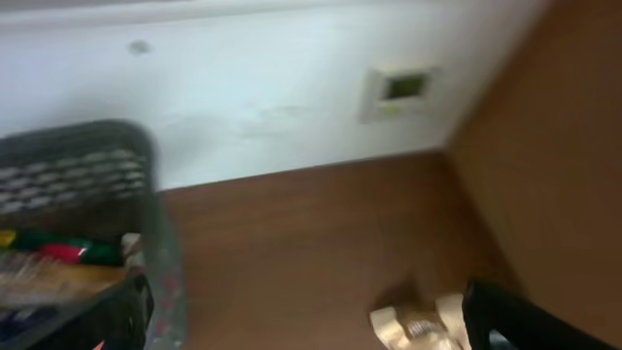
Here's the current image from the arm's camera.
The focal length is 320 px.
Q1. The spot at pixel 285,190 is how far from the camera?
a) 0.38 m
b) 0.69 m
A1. b

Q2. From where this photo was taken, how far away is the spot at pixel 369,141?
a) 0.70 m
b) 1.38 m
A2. a

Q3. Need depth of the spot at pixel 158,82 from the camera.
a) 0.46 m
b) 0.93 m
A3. a

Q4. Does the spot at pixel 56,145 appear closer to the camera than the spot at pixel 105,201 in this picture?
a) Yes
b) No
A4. a

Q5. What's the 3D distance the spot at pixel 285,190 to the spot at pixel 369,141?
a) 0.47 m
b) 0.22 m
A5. b

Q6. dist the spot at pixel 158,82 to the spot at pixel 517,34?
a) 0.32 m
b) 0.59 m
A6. b

